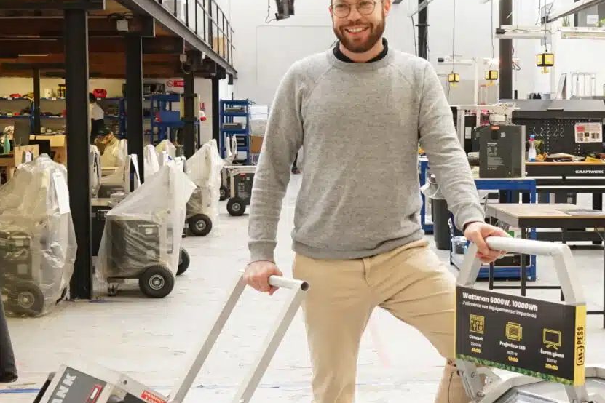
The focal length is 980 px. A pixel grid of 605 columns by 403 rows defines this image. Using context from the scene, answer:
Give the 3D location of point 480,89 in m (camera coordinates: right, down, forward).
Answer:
(2.53, -1.61, 13.80)

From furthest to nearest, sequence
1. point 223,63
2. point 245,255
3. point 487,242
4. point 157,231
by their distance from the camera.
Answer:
point 223,63 > point 245,255 > point 157,231 > point 487,242

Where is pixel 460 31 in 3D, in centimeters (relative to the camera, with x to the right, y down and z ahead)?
(475, -511, 2916)

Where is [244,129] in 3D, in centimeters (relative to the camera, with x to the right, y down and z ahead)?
(-127, -160, 2226)

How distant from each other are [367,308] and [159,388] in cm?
253

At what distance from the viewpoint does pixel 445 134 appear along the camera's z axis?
9.20 feet

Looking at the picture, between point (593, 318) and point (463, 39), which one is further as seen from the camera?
point (463, 39)

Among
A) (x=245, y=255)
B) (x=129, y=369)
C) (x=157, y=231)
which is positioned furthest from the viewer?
(x=245, y=255)

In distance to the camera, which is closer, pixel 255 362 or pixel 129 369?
pixel 255 362

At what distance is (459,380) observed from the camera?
106 inches

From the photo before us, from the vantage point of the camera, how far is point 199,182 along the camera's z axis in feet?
37.2

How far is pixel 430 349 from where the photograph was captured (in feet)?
19.0

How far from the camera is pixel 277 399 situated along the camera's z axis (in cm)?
477

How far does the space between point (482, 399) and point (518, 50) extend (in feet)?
92.8

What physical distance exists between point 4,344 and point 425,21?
74.2 feet

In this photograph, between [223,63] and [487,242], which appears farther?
[223,63]

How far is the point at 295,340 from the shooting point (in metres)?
6.13

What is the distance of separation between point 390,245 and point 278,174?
431 mm

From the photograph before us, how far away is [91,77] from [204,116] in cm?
245

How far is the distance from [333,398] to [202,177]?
8636 millimetres

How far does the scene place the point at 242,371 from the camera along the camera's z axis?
5440 millimetres

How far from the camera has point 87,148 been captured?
800cm

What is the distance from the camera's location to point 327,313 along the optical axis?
2760 mm
